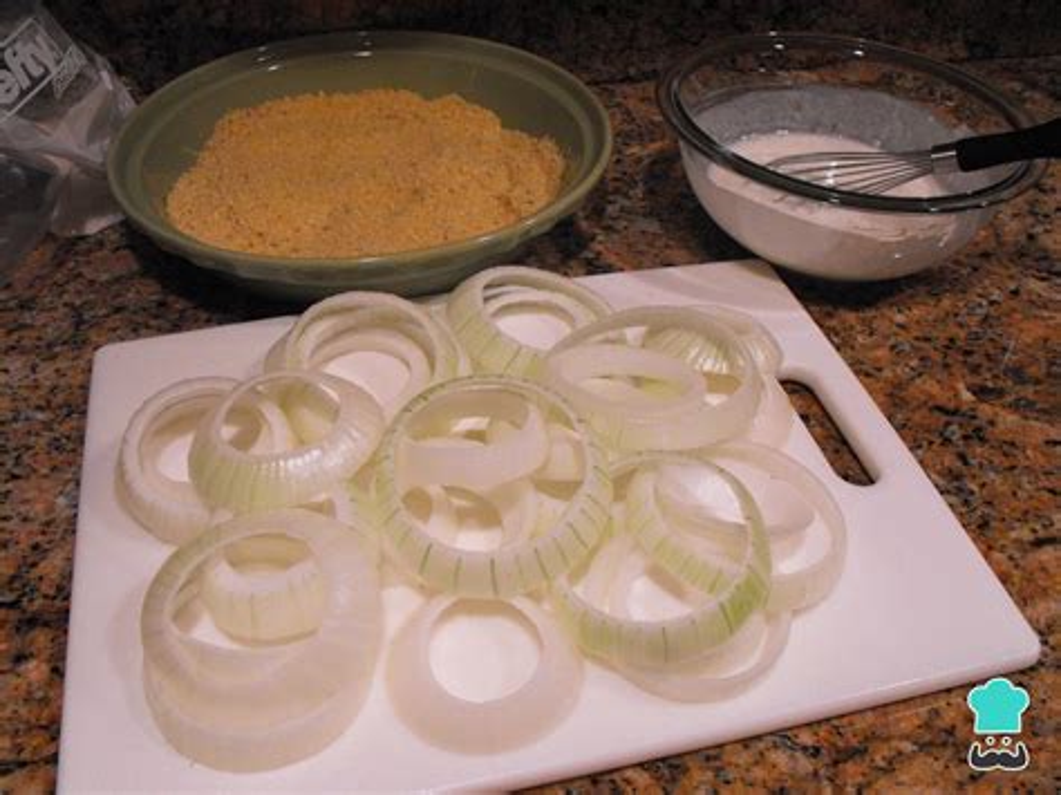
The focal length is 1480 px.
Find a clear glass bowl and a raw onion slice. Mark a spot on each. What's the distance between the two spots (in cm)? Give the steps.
Clear glass bowl: pixel (838, 110), depth ≈ 80.8 cm
Raw onion slice: pixel (263, 677), depth ≈ 56.7 cm
Gap in the image plane ≈ 37.9 cm
Depth gap = 80.8 - 56.7 = 24.1 cm
Distance = √(gap in the image plane² + depth gap²) = √(37.9² + 24.1²) = 44.9 cm
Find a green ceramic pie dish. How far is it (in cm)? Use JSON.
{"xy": [359, 68], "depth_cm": 82.8}
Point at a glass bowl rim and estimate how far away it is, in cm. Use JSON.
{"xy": [827, 193], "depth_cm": 69.7}
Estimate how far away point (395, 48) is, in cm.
83.1
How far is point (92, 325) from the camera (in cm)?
73.7
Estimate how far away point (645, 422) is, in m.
0.644
